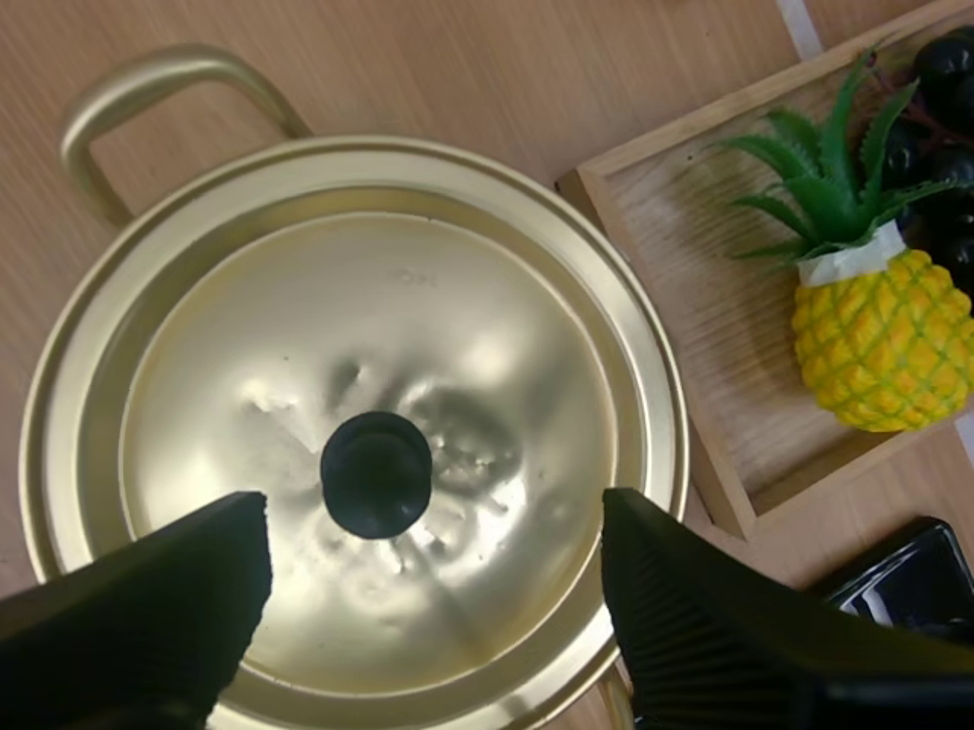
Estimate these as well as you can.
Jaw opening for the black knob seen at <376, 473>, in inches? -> about 1.0 inches
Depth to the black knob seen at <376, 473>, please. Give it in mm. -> about 133 millimetres
